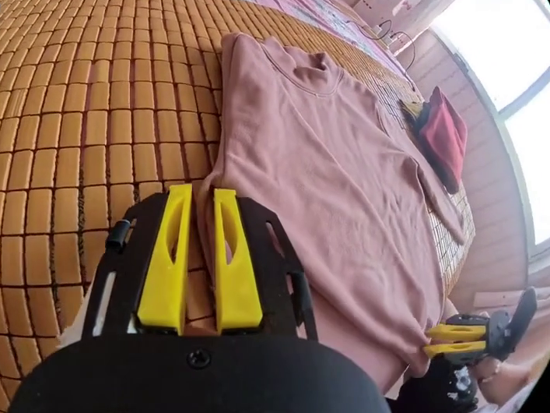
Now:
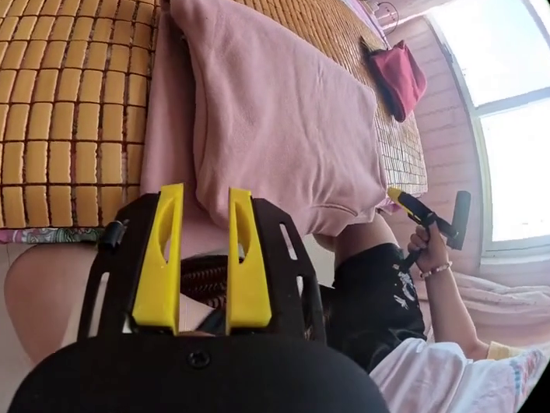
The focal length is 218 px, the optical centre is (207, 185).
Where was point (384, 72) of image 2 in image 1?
[434, 144]
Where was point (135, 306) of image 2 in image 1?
on the gripper
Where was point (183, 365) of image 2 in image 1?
on the gripper
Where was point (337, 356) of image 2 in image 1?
on the gripper
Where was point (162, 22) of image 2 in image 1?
hidden
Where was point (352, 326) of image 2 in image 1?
out of view
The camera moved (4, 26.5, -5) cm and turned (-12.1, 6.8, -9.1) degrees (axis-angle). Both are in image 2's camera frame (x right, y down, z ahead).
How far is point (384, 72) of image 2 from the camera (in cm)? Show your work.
Same point in image 1: (434, 144)
Lens distortion: too large to triangulate
Depth ≈ 52.1 cm
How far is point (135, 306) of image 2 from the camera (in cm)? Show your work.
Same point in image 1: it moves with the camera, so can't triangulate
Depth ≈ 6.2 cm
